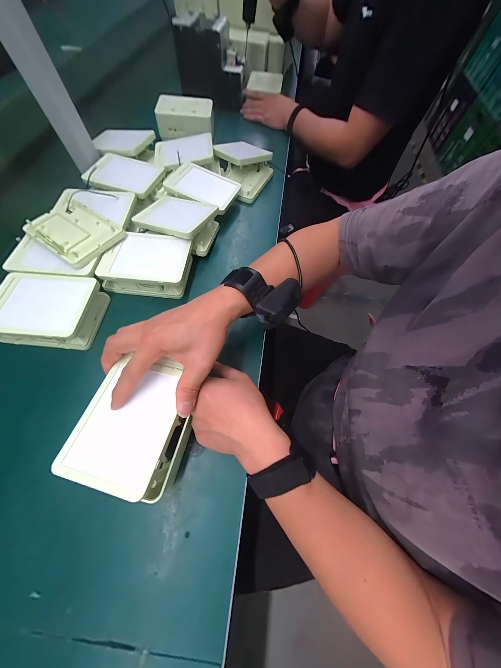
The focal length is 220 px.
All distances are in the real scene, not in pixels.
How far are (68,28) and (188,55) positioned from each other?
1.194 metres

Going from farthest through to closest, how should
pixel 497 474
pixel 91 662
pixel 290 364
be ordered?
pixel 290 364 → pixel 91 662 → pixel 497 474

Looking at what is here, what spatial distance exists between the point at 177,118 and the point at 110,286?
48.4 centimetres

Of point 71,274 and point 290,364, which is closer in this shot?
point 71,274

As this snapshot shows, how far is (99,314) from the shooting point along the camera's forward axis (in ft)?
1.140

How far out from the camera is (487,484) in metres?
0.157

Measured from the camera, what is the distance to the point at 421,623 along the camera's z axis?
0.569 feet

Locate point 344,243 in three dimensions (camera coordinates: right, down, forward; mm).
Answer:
(125, -121, 288)

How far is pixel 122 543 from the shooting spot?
0.240 meters

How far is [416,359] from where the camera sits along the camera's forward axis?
0.237 meters

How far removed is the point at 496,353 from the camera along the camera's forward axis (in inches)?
6.38

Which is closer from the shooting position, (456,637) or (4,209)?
(456,637)

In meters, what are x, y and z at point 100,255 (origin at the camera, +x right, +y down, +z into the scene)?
(-0.242, -0.126, 0.349)

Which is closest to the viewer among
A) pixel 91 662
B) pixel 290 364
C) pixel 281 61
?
pixel 91 662

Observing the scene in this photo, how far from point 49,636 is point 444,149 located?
282.5cm

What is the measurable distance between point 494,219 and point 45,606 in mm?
551

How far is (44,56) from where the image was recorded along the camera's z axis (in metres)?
0.332

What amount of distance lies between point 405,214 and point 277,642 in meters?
1.350

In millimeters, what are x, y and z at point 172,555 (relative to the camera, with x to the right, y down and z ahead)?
(-86, 244, 238)

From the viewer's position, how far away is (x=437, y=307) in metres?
0.214

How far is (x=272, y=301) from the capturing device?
0.764 feet

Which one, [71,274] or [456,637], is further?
[71,274]

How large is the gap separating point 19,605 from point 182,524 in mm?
163
